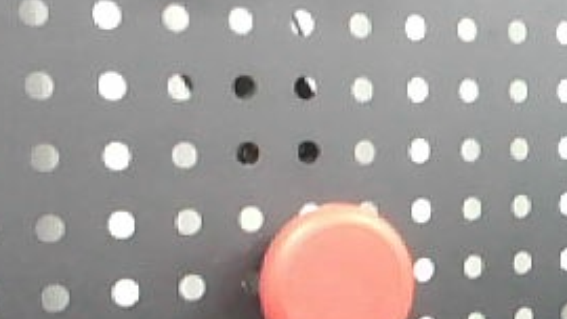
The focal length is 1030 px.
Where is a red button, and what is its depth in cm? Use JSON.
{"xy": [334, 284], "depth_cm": 24.9}
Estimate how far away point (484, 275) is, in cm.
29.0
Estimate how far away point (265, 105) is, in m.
0.26
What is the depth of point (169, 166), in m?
0.25
